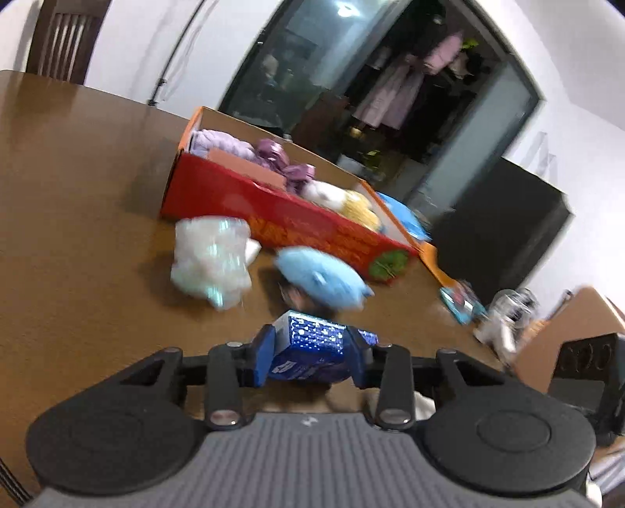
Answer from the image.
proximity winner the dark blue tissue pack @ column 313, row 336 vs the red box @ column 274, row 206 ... The dark blue tissue pack.
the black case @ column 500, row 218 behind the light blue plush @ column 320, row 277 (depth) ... 311mm.
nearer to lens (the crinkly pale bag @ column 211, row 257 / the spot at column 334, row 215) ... The crinkly pale bag @ column 211, row 257.
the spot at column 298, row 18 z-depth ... 1372mm.
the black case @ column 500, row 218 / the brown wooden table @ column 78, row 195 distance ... 737mm.
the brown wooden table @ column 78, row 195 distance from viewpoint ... 205mm.
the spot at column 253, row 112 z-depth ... 1794mm.
